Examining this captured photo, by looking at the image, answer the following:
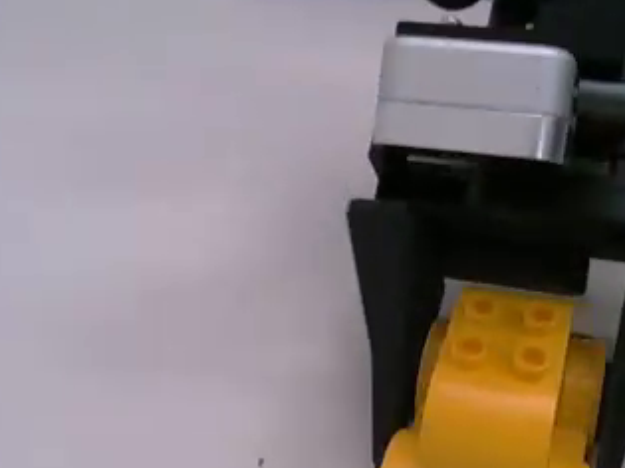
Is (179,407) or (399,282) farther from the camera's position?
(179,407)

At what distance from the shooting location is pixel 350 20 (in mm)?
506

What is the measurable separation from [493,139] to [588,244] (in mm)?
63

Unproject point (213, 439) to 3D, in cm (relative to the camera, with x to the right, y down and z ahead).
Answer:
(-3.2, 6.8, 25.7)

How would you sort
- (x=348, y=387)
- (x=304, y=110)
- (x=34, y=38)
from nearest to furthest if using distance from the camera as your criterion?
(x=348, y=387)
(x=304, y=110)
(x=34, y=38)

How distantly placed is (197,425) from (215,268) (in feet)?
0.265

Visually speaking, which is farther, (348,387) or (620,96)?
(348,387)

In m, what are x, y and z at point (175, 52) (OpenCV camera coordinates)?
(-0.079, -0.107, 0.492)

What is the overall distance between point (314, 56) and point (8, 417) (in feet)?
0.910

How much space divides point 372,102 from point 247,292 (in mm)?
155

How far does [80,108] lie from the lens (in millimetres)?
447

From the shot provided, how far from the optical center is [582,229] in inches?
7.97

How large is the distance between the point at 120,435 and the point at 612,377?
0.160 meters

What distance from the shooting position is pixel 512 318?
7.90 inches

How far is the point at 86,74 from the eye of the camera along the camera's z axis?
0.480 m

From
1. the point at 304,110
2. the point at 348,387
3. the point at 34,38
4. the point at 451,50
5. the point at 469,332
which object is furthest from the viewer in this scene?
the point at 34,38

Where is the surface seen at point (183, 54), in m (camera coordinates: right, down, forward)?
(-0.074, -0.105, 0.489)

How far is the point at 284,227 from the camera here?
34.3 centimetres

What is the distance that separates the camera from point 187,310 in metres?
0.307

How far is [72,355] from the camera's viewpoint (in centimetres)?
29.5

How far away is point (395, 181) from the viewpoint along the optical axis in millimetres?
222

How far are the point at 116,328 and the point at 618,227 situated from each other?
0.192 metres

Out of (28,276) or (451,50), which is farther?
(28,276)
